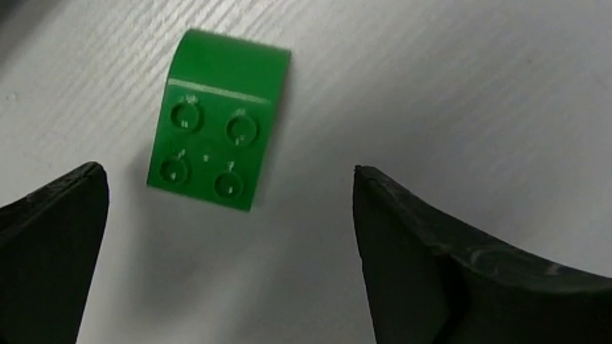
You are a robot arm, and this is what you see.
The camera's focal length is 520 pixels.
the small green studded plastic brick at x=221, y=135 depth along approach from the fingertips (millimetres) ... 8
